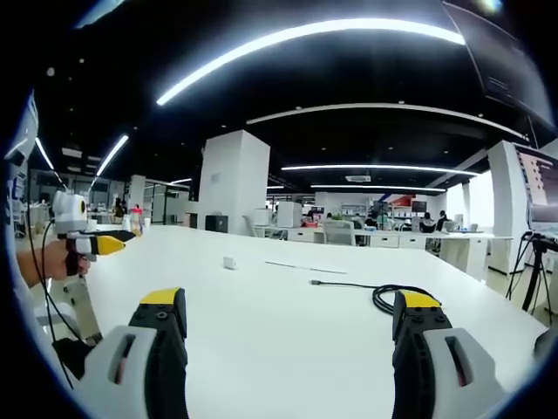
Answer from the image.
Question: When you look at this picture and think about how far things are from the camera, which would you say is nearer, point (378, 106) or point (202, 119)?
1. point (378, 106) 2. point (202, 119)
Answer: 1

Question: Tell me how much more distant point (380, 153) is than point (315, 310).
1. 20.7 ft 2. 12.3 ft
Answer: 2

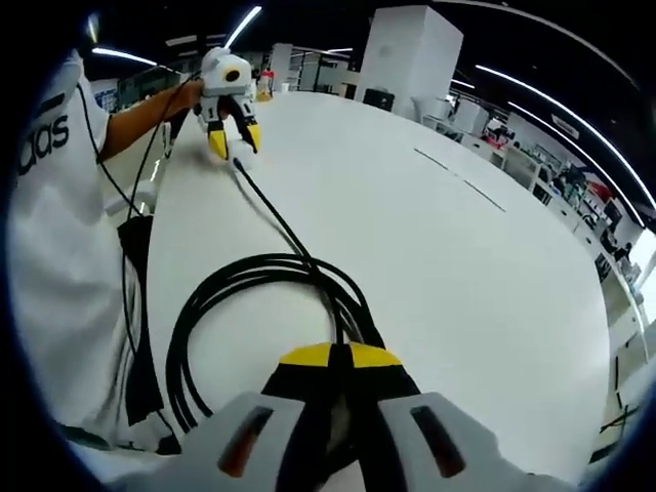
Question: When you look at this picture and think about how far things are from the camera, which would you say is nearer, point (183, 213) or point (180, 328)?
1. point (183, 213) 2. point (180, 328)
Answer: 2

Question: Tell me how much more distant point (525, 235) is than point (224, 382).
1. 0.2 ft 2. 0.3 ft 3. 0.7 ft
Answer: 3

